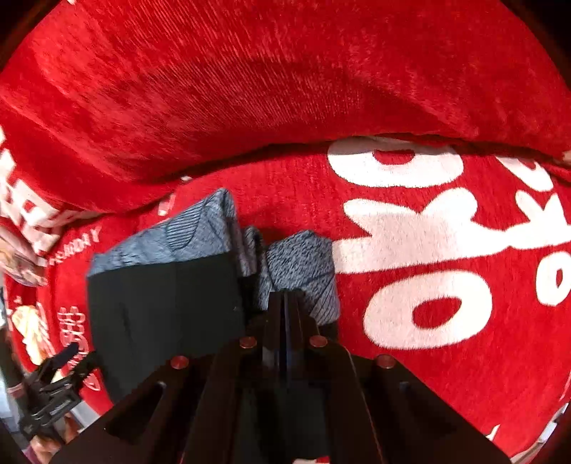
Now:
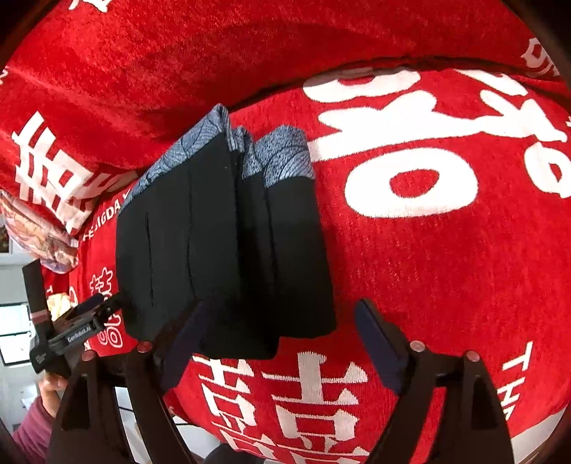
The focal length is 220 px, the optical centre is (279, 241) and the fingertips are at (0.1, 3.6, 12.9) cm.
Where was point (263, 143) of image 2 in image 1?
[281, 262]
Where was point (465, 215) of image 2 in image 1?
[472, 343]
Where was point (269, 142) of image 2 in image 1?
[291, 265]
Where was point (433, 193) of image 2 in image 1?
[450, 324]
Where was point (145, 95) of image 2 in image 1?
[114, 138]
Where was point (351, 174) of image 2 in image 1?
[374, 297]
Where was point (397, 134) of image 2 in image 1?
[432, 250]
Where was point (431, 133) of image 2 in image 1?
[465, 252]
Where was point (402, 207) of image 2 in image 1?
[419, 339]
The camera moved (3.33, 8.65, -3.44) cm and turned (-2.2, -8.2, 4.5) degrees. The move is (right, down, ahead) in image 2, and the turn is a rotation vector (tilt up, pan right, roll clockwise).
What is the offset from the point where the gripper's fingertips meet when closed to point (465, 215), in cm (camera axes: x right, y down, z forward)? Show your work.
Match in image 1: (472, 343)
Lens distortion: too large to triangulate
Estimated depth ≈ 12.4 cm
Right of the camera ≈ 14.5 cm
Down from the camera ≈ -2.1 cm
Offset = (right, down, depth) - fingertips = (14.5, -2.1, 12.4) - (0.1, 3.6, 12.9) = (14.4, -5.7, -0.5) cm
Between the fingers? no
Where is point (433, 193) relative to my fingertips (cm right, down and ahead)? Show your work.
Match in image 1: (450, 324)
Lens distortion: too large to triangulate
Estimated depth ≈ 13.9 cm
Right of the camera ≈ 12.1 cm
Down from the camera ≈ -3.8 cm
Offset = (right, down, depth) - fingertips = (12.1, -3.8, 13.9) - (0.1, 3.6, 12.9) = (12.0, -7.4, 1.0) cm
Between the fingers? no
